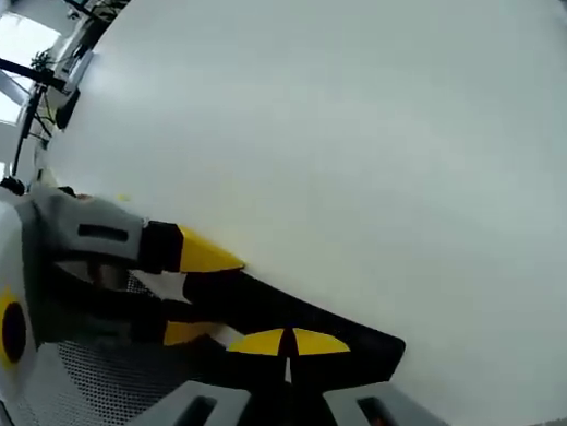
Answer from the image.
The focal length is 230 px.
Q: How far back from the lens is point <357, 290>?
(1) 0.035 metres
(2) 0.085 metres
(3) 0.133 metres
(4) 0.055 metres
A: 3
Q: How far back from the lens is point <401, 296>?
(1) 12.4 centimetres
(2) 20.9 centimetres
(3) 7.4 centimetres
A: 1
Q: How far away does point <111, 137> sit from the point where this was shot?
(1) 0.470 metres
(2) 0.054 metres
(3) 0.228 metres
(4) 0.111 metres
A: 3
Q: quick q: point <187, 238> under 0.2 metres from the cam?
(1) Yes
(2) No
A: 1
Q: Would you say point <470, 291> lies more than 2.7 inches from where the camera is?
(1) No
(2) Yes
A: 2
